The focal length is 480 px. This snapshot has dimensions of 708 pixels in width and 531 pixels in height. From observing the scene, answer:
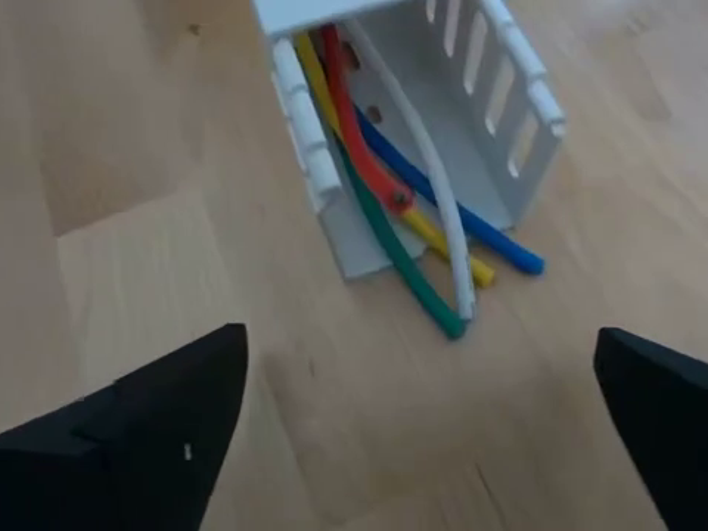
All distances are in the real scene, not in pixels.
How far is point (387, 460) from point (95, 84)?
0.14 m

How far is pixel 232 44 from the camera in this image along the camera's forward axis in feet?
0.51

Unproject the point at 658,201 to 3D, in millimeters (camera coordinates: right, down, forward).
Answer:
(79, -17, 121)

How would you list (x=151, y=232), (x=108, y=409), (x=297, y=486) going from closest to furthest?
1. (x=108, y=409)
2. (x=297, y=486)
3. (x=151, y=232)

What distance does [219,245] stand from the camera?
0.411 feet

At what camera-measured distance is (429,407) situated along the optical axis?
0.10 metres

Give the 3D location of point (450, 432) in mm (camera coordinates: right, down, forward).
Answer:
(21, 36, 103)

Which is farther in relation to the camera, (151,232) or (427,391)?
(151,232)

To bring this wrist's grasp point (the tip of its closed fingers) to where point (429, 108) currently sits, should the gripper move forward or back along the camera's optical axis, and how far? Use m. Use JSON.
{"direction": "forward", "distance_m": 0.033}

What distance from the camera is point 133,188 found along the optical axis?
135 mm

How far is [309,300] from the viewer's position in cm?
11.8

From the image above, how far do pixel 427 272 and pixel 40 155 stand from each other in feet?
0.38

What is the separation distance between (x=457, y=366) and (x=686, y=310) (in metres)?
0.06

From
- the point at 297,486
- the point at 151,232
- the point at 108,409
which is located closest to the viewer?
the point at 108,409

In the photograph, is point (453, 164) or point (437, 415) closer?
point (437, 415)

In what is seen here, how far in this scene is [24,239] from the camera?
0.13 m

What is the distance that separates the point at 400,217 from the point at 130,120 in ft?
0.28

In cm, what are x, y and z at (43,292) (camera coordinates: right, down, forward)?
(-7.8, 0.7, 12.4)

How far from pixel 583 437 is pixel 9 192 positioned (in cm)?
16.0

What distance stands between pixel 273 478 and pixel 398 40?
0.13 m

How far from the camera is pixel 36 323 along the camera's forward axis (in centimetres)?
12.1

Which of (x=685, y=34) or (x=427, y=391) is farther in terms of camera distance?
(x=685, y=34)

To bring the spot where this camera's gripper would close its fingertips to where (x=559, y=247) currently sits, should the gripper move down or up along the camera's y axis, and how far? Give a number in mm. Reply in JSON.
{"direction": "up", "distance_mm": 24}

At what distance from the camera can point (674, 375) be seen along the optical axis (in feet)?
0.26

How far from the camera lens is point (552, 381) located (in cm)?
10.6

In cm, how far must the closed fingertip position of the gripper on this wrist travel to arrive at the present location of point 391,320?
1.0

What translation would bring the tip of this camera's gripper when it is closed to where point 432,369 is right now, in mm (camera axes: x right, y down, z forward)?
(3, 4, 0)
